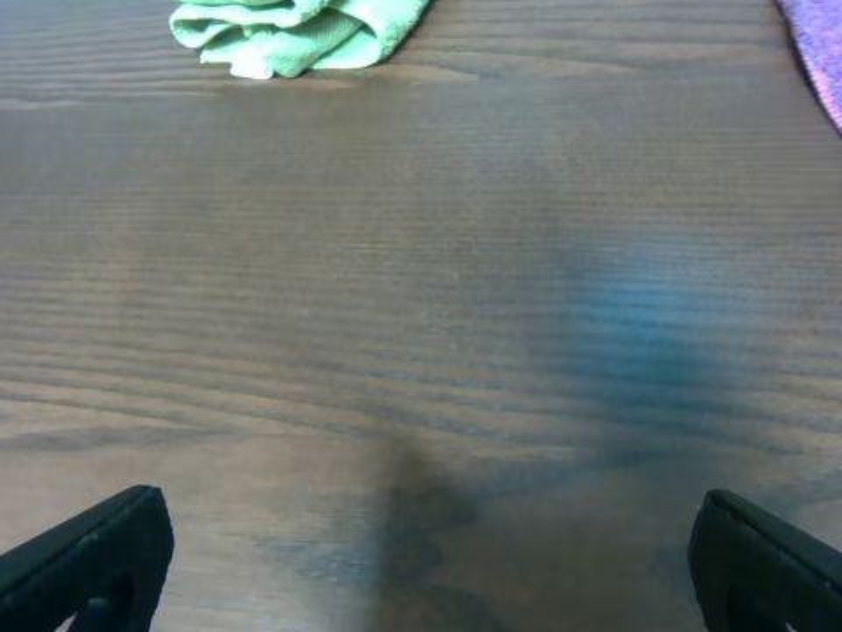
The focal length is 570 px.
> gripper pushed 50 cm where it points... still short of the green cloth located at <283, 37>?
no
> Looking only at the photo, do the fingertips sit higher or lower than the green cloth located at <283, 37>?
The fingertips are lower in the photo.
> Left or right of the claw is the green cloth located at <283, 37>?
For the green cloth located at <283, 37>, it's left.
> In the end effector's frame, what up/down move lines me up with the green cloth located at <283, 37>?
Go 7.3 cm up.
